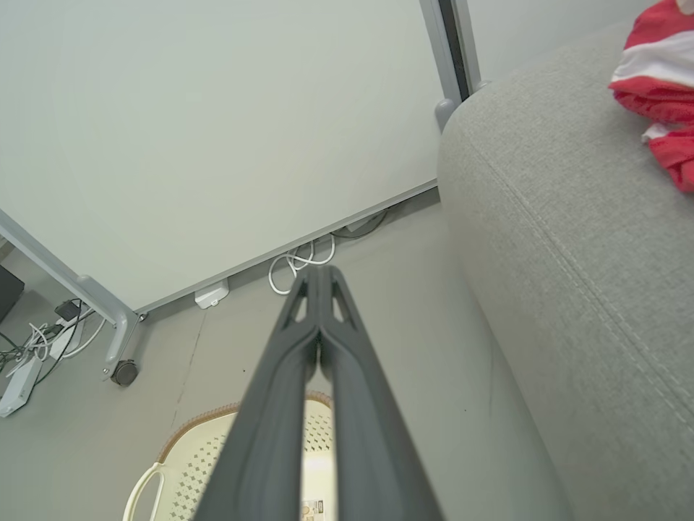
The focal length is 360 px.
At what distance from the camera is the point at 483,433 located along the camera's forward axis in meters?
0.493

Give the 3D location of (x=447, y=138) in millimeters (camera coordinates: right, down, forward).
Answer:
(127, -155, 454)

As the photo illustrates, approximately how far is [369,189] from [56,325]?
1.249m

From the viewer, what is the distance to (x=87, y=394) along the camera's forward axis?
90.9 cm

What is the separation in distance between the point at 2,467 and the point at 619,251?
1369 millimetres

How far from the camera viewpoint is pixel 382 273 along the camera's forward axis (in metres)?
0.789

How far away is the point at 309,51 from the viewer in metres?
0.620

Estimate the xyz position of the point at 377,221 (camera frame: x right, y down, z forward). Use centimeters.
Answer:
(7.4, -10.0, 91.9)

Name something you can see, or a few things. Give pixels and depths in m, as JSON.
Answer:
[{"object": "clothing", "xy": [692, 94], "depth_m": 0.209}, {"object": "seat", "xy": [621, 289], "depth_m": 0.205}]

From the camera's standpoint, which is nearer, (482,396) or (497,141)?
(497,141)

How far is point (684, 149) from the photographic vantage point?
20.7cm

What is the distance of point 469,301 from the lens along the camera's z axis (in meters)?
0.651

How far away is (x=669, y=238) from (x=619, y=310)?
0.050 meters

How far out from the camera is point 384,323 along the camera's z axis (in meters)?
0.692

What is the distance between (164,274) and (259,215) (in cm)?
32.0

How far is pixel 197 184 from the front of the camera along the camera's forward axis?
0.748 m

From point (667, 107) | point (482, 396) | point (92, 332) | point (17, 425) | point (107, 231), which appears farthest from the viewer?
point (92, 332)

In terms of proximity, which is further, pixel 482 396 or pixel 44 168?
pixel 44 168
